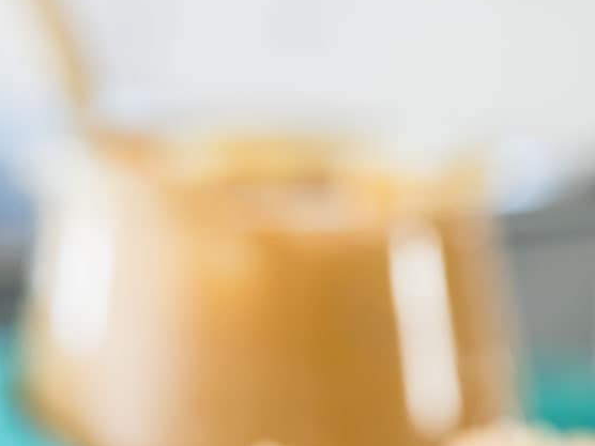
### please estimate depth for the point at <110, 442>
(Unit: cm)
59.8 cm.

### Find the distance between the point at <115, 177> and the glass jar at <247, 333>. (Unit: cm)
3.4 cm.

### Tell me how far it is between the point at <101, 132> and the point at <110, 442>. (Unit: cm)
4.9 cm.

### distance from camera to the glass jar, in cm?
57.7 cm.

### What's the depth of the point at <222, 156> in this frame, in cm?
59.3 cm.

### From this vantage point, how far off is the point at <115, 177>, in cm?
58.8 cm.

